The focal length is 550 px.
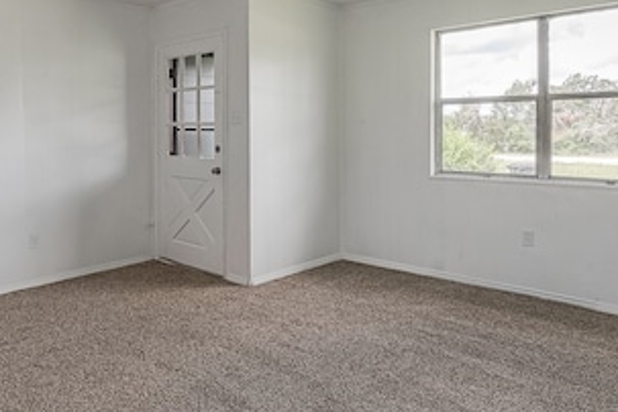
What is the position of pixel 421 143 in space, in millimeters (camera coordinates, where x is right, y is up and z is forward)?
(961, 570, 4886)

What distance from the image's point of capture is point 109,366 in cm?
305

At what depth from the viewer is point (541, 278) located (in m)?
4.46

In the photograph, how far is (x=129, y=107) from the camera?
16.5ft

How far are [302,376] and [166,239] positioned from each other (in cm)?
269

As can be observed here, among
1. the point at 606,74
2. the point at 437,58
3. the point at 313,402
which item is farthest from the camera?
the point at 437,58

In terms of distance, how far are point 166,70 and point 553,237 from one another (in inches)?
142

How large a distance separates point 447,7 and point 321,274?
2549 millimetres

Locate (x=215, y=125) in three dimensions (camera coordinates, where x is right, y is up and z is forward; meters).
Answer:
(-0.84, 0.72, 4.71)

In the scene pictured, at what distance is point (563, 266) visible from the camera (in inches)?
171

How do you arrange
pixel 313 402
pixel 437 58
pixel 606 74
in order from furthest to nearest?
pixel 437 58
pixel 606 74
pixel 313 402

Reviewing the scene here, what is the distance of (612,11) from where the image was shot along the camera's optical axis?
399 cm

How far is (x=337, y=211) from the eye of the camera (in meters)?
5.49

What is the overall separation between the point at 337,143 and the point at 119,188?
2.16m

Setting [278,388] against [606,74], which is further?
[606,74]

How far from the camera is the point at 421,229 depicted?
16.4 ft

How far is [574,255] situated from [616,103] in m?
1.14

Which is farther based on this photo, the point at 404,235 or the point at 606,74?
the point at 404,235

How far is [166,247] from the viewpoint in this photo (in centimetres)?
529

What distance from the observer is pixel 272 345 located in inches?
135

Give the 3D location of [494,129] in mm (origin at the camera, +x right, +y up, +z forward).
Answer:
(1502, 655, 4628)

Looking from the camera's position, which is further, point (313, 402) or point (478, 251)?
point (478, 251)

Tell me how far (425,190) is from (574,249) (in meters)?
1.20
